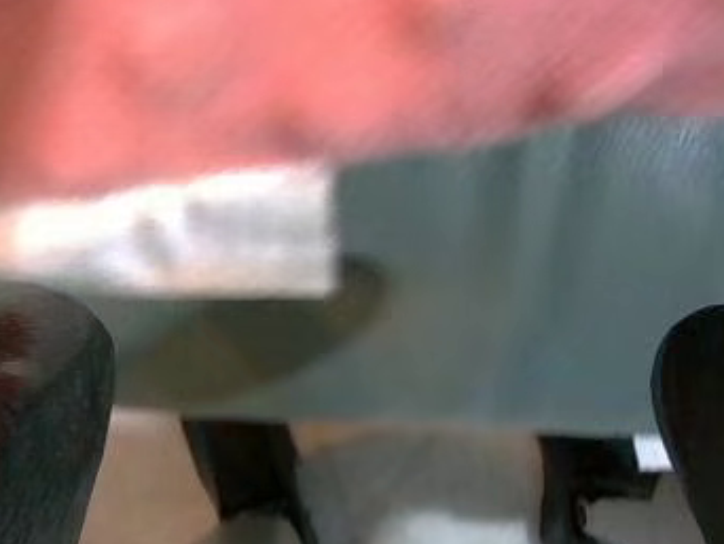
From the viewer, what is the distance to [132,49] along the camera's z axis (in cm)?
8.5

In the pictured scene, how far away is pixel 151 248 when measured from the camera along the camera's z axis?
0.131 metres

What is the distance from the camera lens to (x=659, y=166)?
0.528ft

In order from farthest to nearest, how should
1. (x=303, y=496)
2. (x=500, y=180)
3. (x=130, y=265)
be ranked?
(x=303, y=496) → (x=500, y=180) → (x=130, y=265)

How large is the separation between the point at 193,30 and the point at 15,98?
0.020 metres

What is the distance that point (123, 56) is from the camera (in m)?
0.085

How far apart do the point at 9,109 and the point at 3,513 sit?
43 mm

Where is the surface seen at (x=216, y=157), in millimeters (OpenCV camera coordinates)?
(-17, -13, 99)

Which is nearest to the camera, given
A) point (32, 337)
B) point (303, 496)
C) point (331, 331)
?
point (32, 337)

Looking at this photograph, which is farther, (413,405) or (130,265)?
(413,405)

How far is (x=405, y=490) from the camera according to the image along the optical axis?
2.073 ft

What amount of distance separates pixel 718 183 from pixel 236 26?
111 mm

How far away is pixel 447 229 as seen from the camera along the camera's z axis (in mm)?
164

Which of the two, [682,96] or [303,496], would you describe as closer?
[682,96]

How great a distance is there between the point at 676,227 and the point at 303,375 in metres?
0.083

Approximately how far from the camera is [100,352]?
97mm

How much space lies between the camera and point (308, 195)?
13.1cm

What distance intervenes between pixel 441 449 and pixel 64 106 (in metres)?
0.567

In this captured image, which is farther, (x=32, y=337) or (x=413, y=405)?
(x=413, y=405)

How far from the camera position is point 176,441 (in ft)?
1.998

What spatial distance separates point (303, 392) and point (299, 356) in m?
0.013

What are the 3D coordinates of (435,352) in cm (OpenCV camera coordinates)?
(1.5, 1.7, 18.4)

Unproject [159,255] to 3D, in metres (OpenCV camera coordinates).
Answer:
(-0.031, -0.003, 0.133)
